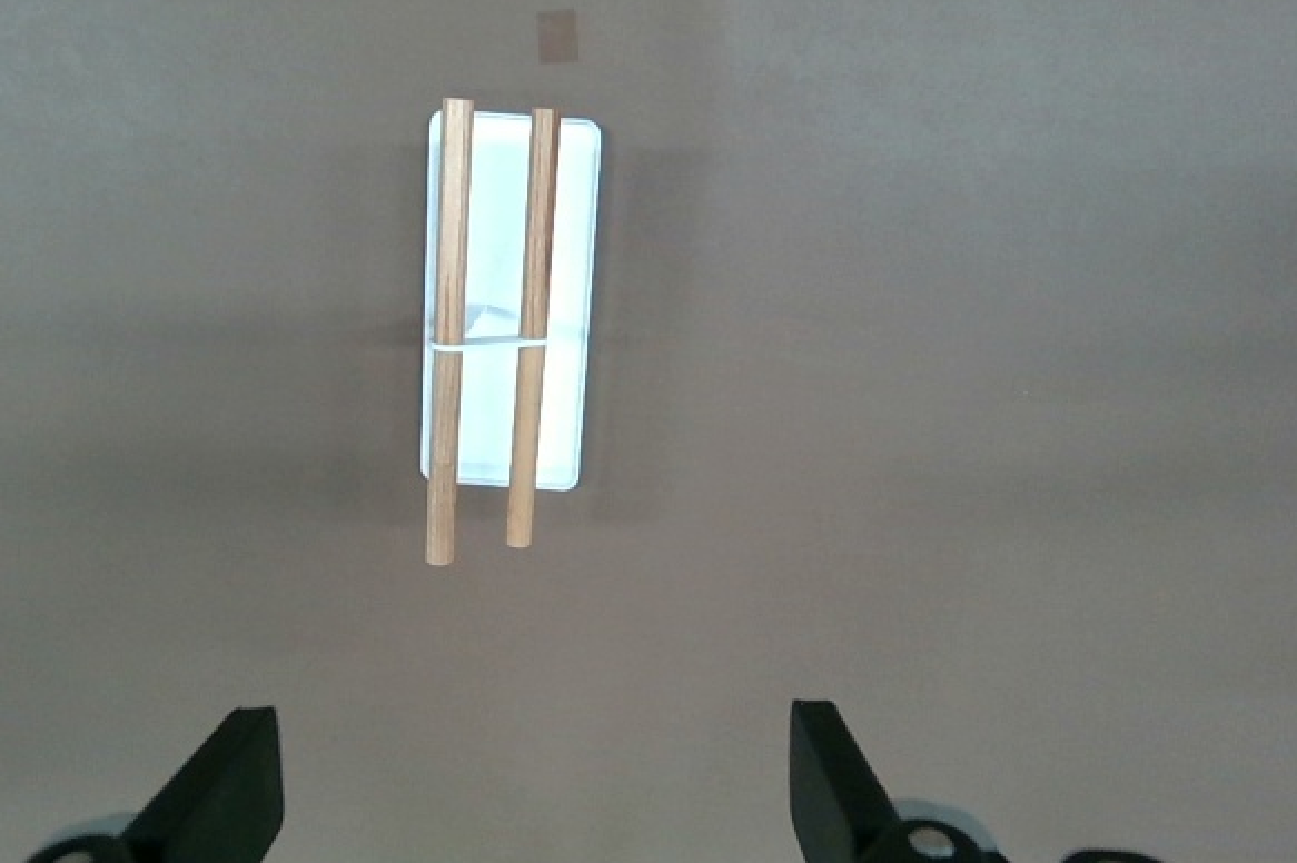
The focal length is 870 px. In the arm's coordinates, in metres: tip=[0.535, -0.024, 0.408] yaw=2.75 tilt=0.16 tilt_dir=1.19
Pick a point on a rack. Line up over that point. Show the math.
Rack: pixel (568, 274)
Spot straight below the gripper: (576, 336)
Error right in the picture ≈ -0.003 m
Error up in the picture ≈ 0.040 m
Picture right, in the arm's axes = (cos(yaw), sin(yaw)) = (cos(2.75), sin(2.75)) = (-0.924, 0.382)
Picture up, in the arm's axes = (-sin(yaw), cos(yaw)) = (-0.382, -0.924)
Move = error right × picture right + error up × picture up = -0.003 × (-0.924, 0.382) + 0.040 × (-0.382, -0.924) = (-0.013, -0.038) m
Goal = tip + move = (0.535, -0.024) + (-0.013, -0.038) = (0.522, -0.062) m
Length of the move = √((-0.013)² + (-0.038)²) = 0.040 m
Lined up before the move (within 0.02 m)? 0.040 ≥ 0.02, so no
